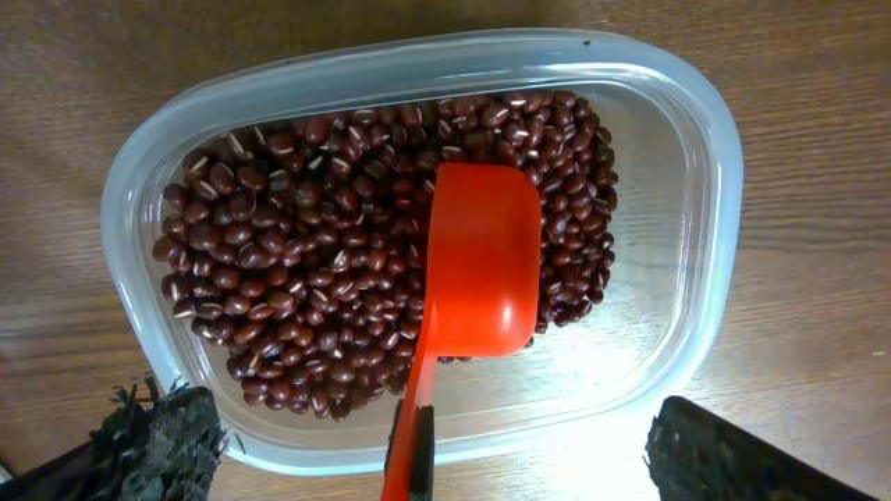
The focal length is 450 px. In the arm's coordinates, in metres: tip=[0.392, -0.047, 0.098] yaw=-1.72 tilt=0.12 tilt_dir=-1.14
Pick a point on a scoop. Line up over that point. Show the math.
Scoop: at (483, 244)
Going straight down, the gripper lands at: (427, 308)
Error right in the picture: about 0.014 m
Error up in the picture: about 0.025 m
Picture right, in the arm's axes = (cos(yaw), sin(yaw)) = (cos(-1.72), sin(-1.72)) = (-0.149, -0.989)
Picture up, in the arm's axes = (-sin(yaw), cos(yaw)) = (0.989, -0.149)
Move = error right * picture right + error up * picture up = 0.014 * (-0.149, -0.989) + 0.025 * (0.989, -0.149) = (0.023, -0.018) m
New position = tip + move = (0.392, -0.047) + (0.023, -0.018) = (0.415, -0.065) m
Distance to move = sqrt(0.023^2 + (-0.018)^2) = 0.029 m
Lined up already (within 0.02 m)? 0.029 >= 0.02, so no
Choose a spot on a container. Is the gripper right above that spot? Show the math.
Container: at (586, 383)
Going straight down, the gripper lands at: (427, 308)
Error right in the picture: about 0.085 m
Error up in the picture: about -0.079 m
Picture right, in the arm's axes = (cos(yaw), sin(yaw)) = (cos(-1.72), sin(-1.72)) = (-0.149, -0.989)
Picture up, in the arm's axes = (-sin(yaw), cos(yaw)) = (0.989, -0.149)
Move = error right * picture right + error up * picture up = 0.085 * (-0.149, -0.989) + (-0.079) * (0.989, -0.149) = (-0.091, -0.072) m
New position = tip + move = (0.392, -0.047) + (-0.091, -0.072) = (0.301, -0.119) m
Distance to move = sqrt((-0.091)^2 + (-0.072)^2) = 0.116 m
Lined up (within 0.02 m)? 0.116 >= 0.02, so no
